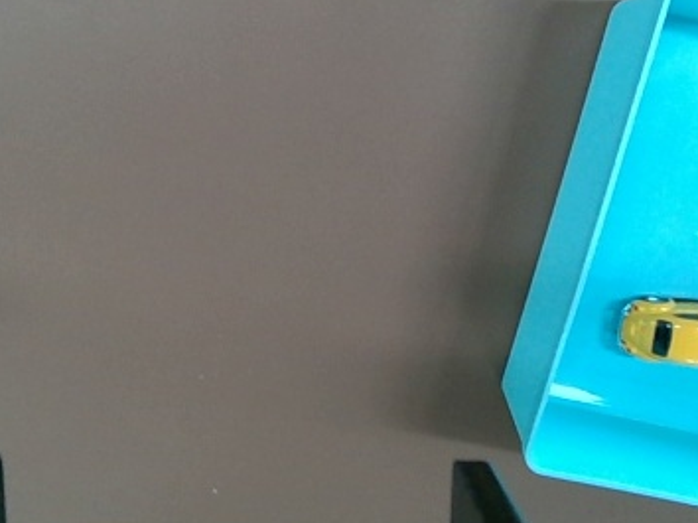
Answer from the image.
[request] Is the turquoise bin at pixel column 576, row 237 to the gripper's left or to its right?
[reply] Right
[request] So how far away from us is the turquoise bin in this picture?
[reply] 0.474m
